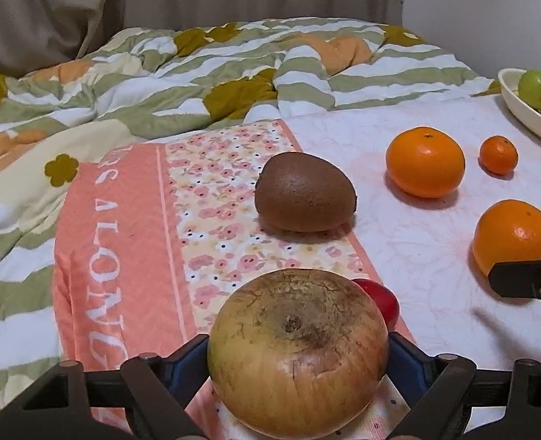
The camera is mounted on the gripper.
The actual distance between the point at (149, 91) and the yellow-brown apple at (297, 351) is close to 77 centimetres.
The 3D distance between the point at (255, 295) and the point at (127, 189) comes to 17 centimetres.
Relative to the camera, the yellow-brown apple at (297, 351) sits at a depth of 11 centimetres.
